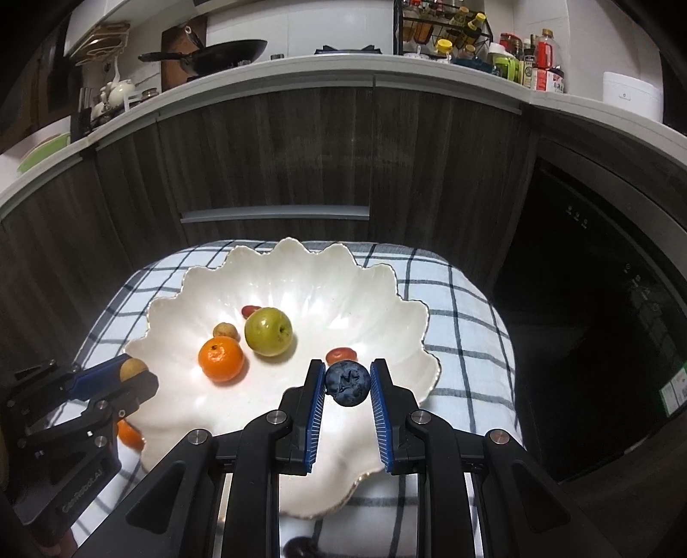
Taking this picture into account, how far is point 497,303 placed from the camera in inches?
27.96

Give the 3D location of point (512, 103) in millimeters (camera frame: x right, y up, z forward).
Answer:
(384, 448, 401)

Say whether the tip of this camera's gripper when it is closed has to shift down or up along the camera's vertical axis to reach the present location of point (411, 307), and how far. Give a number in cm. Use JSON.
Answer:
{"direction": "up", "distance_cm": 2.6}

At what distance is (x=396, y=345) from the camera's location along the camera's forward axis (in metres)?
0.234

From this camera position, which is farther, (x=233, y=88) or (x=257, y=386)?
(x=233, y=88)

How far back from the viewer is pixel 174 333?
242mm

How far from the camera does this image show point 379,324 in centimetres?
25.9

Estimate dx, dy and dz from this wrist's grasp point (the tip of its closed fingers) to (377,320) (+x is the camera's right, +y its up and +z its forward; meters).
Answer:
(0.029, 0.012, 0.132)

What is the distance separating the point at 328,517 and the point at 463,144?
69.3 centimetres

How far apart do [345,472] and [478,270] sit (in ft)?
2.443

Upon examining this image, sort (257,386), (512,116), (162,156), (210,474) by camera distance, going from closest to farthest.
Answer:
(210,474) → (257,386) → (512,116) → (162,156)

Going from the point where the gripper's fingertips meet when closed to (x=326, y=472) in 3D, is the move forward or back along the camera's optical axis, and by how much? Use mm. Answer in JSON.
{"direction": "forward", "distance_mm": 34}

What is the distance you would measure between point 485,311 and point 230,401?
1.031ft

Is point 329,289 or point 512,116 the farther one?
point 512,116

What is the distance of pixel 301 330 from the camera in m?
0.286

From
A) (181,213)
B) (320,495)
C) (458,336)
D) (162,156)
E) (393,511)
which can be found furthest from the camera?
(181,213)

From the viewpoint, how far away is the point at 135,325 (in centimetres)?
28.5

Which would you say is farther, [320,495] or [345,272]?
[345,272]

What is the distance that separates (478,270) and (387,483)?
2.367 ft

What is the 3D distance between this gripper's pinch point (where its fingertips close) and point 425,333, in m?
0.105

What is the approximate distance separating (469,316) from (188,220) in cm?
80.0

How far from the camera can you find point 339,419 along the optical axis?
0.210m

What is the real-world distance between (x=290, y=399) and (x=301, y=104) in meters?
0.612

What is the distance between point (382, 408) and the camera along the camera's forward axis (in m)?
0.081

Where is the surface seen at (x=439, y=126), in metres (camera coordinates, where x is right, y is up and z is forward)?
(0.207, 0.382, 0.483)

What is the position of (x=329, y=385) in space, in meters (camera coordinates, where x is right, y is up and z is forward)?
(-0.007, -0.037, 0.106)

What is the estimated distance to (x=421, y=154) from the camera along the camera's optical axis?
53.7cm
